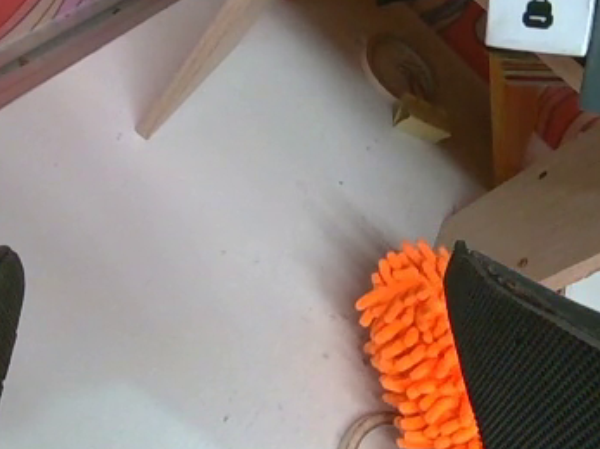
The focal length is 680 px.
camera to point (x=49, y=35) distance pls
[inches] 21.3in
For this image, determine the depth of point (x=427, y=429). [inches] 17.2in
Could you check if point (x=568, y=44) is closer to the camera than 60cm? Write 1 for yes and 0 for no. 1
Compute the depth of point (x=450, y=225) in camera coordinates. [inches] 23.7in
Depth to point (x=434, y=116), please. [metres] 0.651m
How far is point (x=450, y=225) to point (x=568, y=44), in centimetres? 33.4cm
